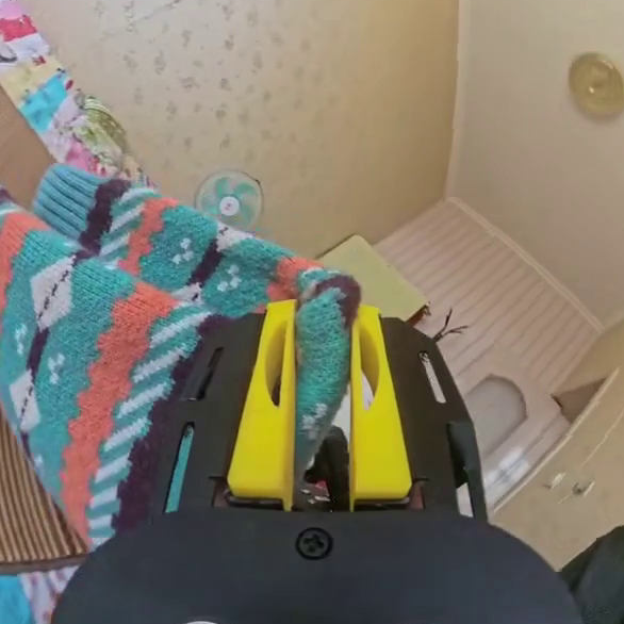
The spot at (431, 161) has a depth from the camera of 3.02 m.
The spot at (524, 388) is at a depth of 2.50 m.
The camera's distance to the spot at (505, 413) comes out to 2.47 m.
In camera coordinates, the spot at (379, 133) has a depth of 2.40 m.
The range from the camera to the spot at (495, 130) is 2.30 m.
